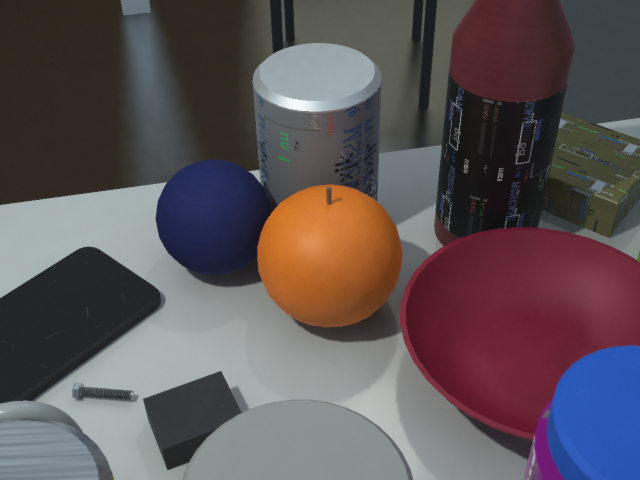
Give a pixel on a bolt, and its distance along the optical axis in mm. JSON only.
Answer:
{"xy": [100, 392], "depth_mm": 433}

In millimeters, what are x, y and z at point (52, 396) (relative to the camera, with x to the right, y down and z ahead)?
(-141, 83, 438)

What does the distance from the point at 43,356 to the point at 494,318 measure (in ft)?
0.820

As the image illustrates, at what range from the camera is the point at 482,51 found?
1.402 ft

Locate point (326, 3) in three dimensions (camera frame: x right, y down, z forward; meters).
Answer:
(0.021, -0.768, 2.695)

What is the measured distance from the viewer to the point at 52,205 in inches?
22.09

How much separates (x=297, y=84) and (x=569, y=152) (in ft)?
0.656

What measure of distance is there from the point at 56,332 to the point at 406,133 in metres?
1.728

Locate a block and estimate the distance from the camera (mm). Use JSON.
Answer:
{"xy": [189, 416], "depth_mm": 406}

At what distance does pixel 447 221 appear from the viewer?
509 millimetres

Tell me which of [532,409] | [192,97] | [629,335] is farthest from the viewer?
[192,97]

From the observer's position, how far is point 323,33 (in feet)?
8.326

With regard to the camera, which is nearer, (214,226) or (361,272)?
(361,272)

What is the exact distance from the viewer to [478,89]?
1.439 ft

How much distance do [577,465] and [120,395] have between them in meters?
0.263

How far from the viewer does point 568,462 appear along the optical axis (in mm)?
242

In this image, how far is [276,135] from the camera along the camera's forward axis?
0.468 m

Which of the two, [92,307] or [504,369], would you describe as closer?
[504,369]

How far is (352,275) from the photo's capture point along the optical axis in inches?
16.77
